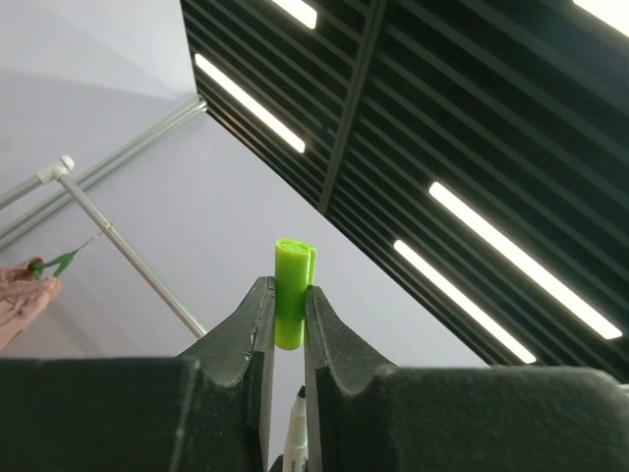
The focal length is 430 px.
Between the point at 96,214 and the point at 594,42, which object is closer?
the point at 96,214

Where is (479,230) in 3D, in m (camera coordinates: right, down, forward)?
(0.857, -0.028, 2.263)

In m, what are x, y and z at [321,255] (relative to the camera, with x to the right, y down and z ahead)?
(0.014, 0.042, 0.939)

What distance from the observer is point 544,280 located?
2168 millimetres

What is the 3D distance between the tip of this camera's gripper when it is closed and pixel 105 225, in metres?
0.650

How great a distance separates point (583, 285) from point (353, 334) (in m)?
2.330

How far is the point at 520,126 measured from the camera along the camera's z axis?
1.711 m

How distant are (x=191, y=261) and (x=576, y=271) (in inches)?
73.60

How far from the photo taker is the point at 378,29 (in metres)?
1.937

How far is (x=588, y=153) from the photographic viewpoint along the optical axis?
163.2 centimetres

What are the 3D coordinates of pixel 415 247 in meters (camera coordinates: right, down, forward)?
(0.662, 0.076, 2.853)

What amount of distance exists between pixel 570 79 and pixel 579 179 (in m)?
0.428

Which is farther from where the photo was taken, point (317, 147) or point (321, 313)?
point (317, 147)

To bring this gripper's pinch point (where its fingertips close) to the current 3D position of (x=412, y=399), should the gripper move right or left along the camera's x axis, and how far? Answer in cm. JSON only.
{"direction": "right", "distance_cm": 1.6}

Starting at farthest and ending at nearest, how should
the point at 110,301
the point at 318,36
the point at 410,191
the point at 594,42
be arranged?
the point at 410,191
the point at 318,36
the point at 594,42
the point at 110,301

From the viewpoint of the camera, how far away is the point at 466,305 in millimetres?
2827

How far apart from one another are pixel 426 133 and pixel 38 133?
5.847 ft

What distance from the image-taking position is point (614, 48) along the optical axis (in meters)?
1.365

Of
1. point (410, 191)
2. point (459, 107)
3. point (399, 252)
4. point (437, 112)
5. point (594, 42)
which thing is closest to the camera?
point (594, 42)

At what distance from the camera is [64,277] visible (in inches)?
33.58

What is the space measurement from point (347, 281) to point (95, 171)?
2.021ft

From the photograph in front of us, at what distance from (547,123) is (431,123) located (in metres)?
0.494

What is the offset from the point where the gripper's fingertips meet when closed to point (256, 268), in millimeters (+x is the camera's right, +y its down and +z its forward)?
(-119, 51, 759)

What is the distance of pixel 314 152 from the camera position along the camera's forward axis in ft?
9.720

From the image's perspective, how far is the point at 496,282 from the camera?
2473 mm

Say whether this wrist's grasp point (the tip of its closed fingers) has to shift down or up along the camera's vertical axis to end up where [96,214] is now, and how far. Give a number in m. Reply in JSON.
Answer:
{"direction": "up", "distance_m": 0.056}

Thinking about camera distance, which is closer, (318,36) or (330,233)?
(330,233)
